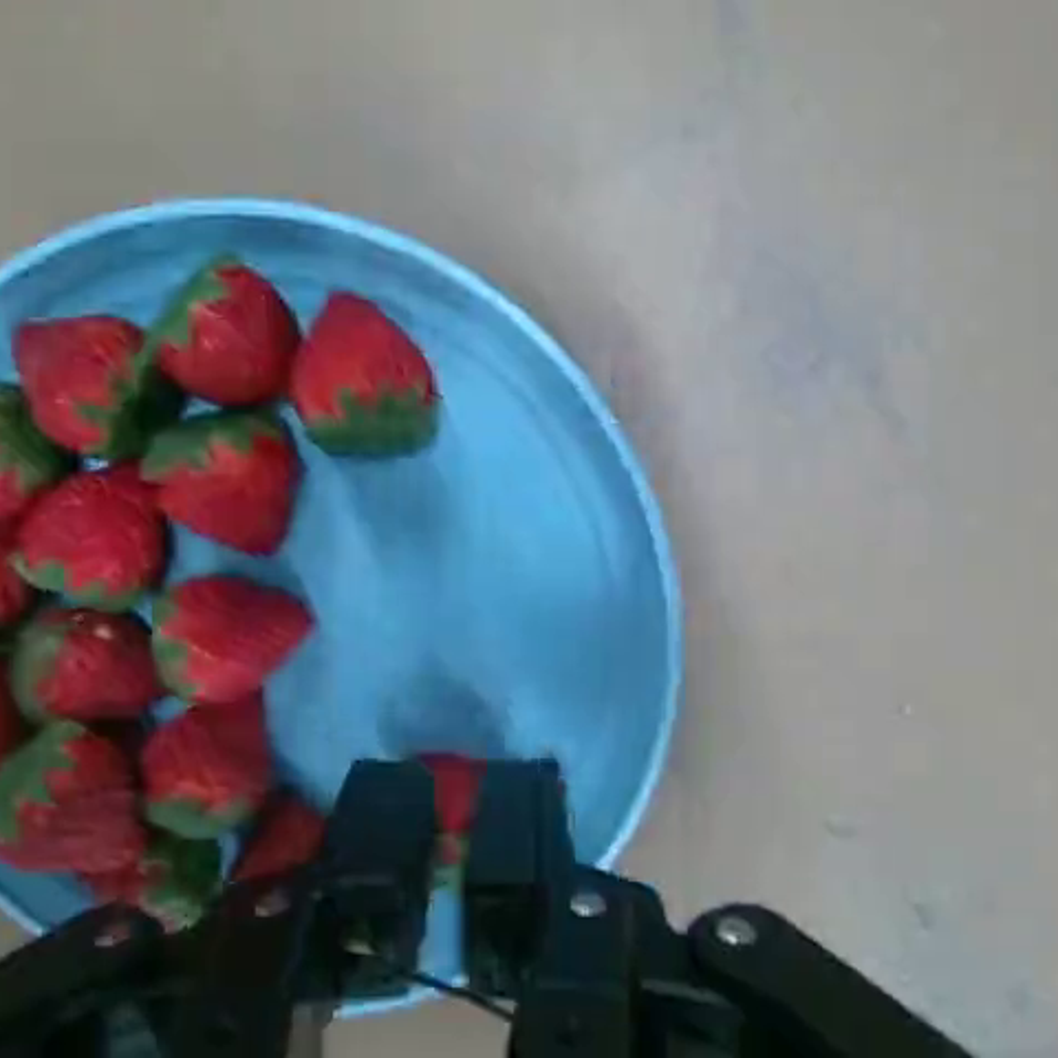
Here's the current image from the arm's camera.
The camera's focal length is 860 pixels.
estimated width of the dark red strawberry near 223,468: 0.032 m
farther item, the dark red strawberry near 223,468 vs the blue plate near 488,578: the blue plate
